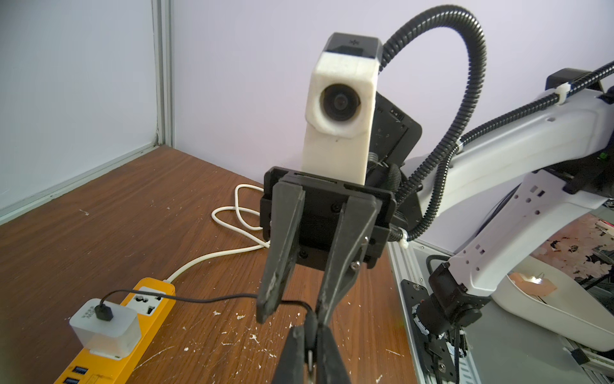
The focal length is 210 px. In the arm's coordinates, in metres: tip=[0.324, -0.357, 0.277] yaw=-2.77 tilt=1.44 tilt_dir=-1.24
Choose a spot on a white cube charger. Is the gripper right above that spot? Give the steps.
White cube charger: at (105, 327)
Going straight down, the gripper lands at: (307, 330)
Error right in the picture ~ -0.162 m
Error up in the picture ~ 0.064 m
Picture right, in the arm's axes = (cos(yaw), sin(yaw)) = (cos(-2.77), sin(-2.77)) = (-0.932, -0.363)
Picture up, in the arm's axes = (-sin(yaw), cos(yaw)) = (0.363, -0.932)
Move = error right * picture right + error up * picture up = -0.162 * (-0.932, -0.363) + 0.064 * (0.363, -0.932) = (0.174, -0.001) m
New position = tip + move = (0.324, -0.357) + (0.174, -0.001) = (0.498, -0.358) m
Length of the move = sqrt(0.174**2 + (-0.001)**2) = 0.174 m
Lined up (within 0.02 m)? 0.174 >= 0.02, so no
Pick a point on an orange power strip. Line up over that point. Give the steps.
Orange power strip: at (106, 367)
Going straight down, the gripper lands at: (307, 330)
Error right in the picture ~ -0.160 m
Error up in the picture ~ 0.049 m, after correcting for the viewing angle (in raw pixels, the point is below the landing spot)
Picture right, in the arm's axes = (cos(yaw), sin(yaw)) = (cos(-2.77), sin(-2.77)) = (-0.932, -0.363)
Picture up, in the arm's axes = (-sin(yaw), cos(yaw)) = (0.363, -0.932)
Move = error right * picture right + error up * picture up = -0.160 * (-0.932, -0.363) + 0.049 * (0.363, -0.932) = (0.167, 0.012) m
New position = tip + move = (0.324, -0.357) + (0.167, 0.012) = (0.491, -0.345) m
Length of the move = sqrt(0.167**2 + 0.012**2) = 0.167 m
Lined up to begin with (within 0.02 m)? 0.167 >= 0.02, so no
